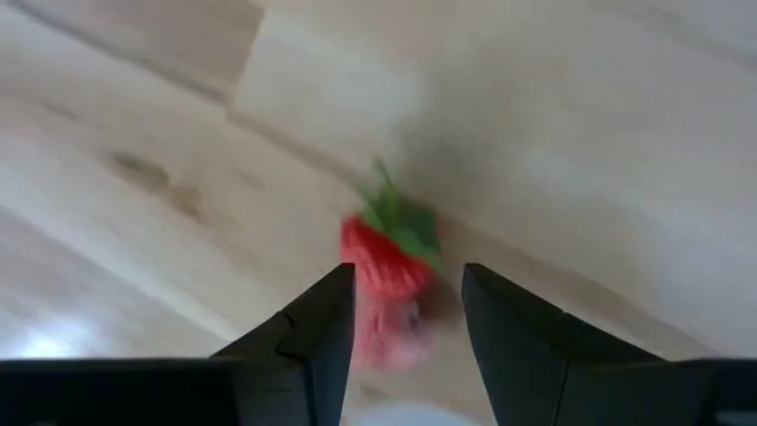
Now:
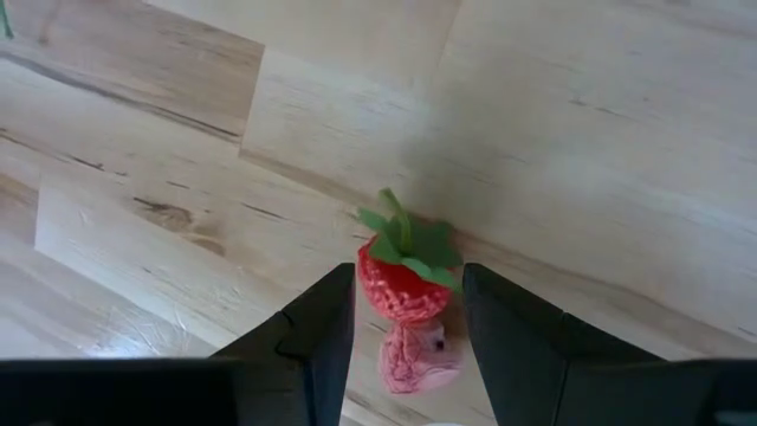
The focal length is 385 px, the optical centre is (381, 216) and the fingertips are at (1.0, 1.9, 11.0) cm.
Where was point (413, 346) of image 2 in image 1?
[387, 322]
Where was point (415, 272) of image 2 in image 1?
[398, 249]
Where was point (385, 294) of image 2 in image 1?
[365, 266]
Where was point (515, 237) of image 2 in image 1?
[493, 225]
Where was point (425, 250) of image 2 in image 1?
[409, 228]
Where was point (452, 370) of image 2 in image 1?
[422, 350]
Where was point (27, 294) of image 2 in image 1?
out of view
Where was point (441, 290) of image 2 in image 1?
[421, 268]
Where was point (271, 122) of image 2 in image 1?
[264, 87]
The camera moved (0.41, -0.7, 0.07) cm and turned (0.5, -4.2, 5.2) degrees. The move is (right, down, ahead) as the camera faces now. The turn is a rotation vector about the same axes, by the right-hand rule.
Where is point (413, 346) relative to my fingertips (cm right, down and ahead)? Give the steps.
In image 1: (387, 322)
Lens distortion: small
Corrected for the turn = (387, 322) rotated by (-0.5, 4.2, -5.2) degrees = (425, 324)
Shift in y = 324 − 346 = -22 px
Pixels from centre = 324 − 216 = 108 px
Depth = (focal length × move down − pixels from centre × move ahead) ÷ shift = (385 × (-0.7) − 108 × 0.07) ÷ (-22) = (-269.5 − 7.56) ÷ (-22) = -277.06 ÷ (-22) = 12.6 cm
Right of the camera = (x − centre x) × depth ÷ focal length = (413 − 381) × 12.6 ÷ 385 = 1.0 cm
Down from the camera = (y − centre y) × depth ÷ focal length = (346 − 216) × 12.6 ÷ 385 = 4.3 cm
From the fingertips = (right, down, depth) − fingertips = (1.0, 4.3, 12.6) − (1.0, 1.9, 11.0) = (0.0, 2.4, 1.6) cm
Between the fingers? no
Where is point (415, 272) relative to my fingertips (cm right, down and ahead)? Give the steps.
In image 1: (398, 249)
Lens distortion: small
Corrected for the turn = (398, 249) rotated by (-0.5, 4.2, -5.2) degrees = (430, 250)
Shift in y = 250 − 272 = -22 px
Pixels from centre = 250 − 216 = 34 px
Depth = (focal length × move down − pixels from centre × move ahead) ÷ shift = (385 × (-0.7) − 34 × 0.07) ÷ (-22) = (-269.5 − 2.38) ÷ (-22) = -271.88 ÷ (-22) = 12.4 cm
Right of the camera = (x − centre x) × depth ÷ focal length = (415 − 381) × 12.4 ÷ 385 = 1.1 cm
Down from the camera = (y − centre y) × depth ÷ focal length = (272 − 216) × 12.4 ÷ 385 = 1.8 cm
From the fingertips = (right, down, depth) − fingertips = (1.1, 1.8, 12.4) − (1.0, 1.9, 11.0) = (0.1, -0.1, 1.4) cm
Between the fingers? maybe
